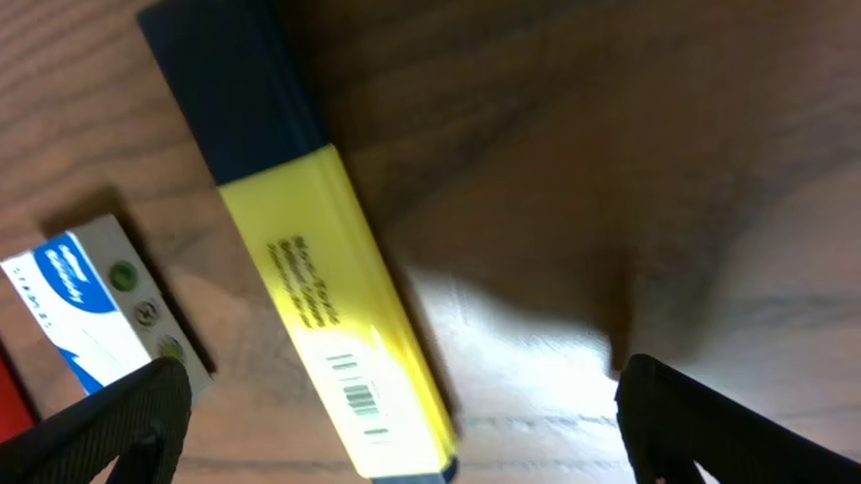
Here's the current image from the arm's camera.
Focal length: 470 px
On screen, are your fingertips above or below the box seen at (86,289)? Below.
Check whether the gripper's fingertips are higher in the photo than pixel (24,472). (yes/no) Yes.
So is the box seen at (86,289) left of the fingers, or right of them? Left.
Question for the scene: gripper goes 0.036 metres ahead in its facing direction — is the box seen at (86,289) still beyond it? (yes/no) No.
